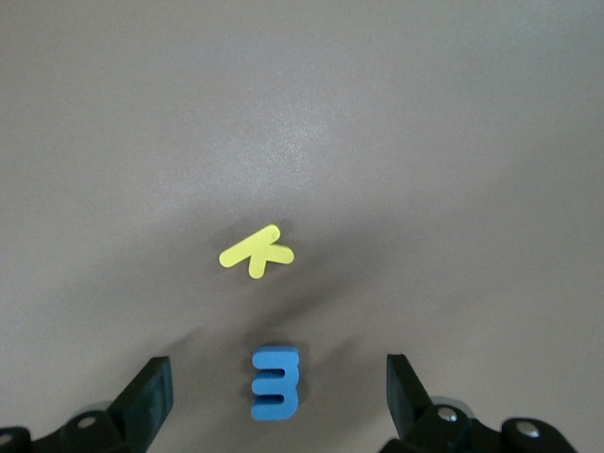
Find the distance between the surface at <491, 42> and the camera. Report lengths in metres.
Depth: 0.195 m.

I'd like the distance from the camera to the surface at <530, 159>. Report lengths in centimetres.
Approximately 20.1 cm.

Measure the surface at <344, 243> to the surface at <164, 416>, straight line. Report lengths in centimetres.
Straight line: 11.3 cm.

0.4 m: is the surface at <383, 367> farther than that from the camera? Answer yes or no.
No.

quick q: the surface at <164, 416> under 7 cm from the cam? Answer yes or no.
No.

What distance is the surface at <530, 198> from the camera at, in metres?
Roughly 0.202 m from the viewpoint.

